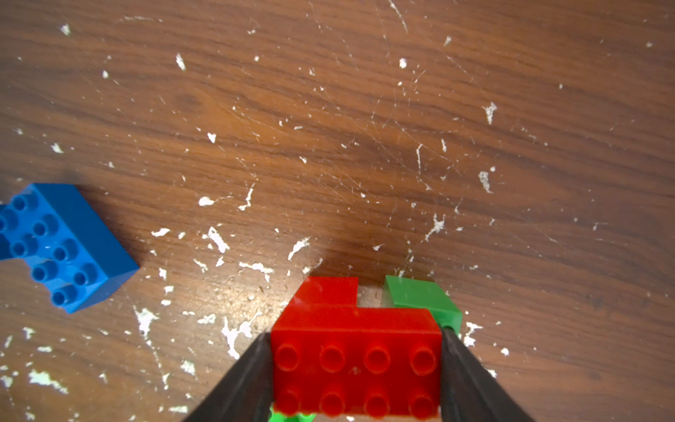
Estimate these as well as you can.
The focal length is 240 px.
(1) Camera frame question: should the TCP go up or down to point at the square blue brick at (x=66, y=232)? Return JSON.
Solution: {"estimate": "up"}
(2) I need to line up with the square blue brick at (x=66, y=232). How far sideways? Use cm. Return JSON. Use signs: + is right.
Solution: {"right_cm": -15.8}
